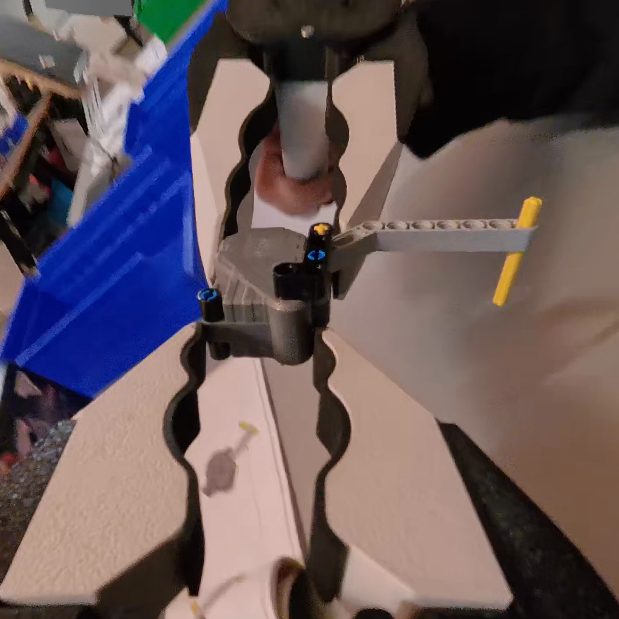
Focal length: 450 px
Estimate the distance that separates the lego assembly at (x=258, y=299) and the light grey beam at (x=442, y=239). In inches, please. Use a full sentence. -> The straight-line distance between the lego assembly at (x=258, y=299) and the light grey beam at (x=442, y=239) is 2.6 in.
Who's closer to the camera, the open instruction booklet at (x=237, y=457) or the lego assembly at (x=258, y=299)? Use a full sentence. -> Of the open instruction booklet at (x=237, y=457) and the lego assembly at (x=258, y=299), the shallower in depth is the lego assembly.
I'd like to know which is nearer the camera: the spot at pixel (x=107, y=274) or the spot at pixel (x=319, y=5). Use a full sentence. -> Of the spot at pixel (x=107, y=274) and the spot at pixel (x=319, y=5), the one in front from the camera's view is the spot at pixel (x=319, y=5).
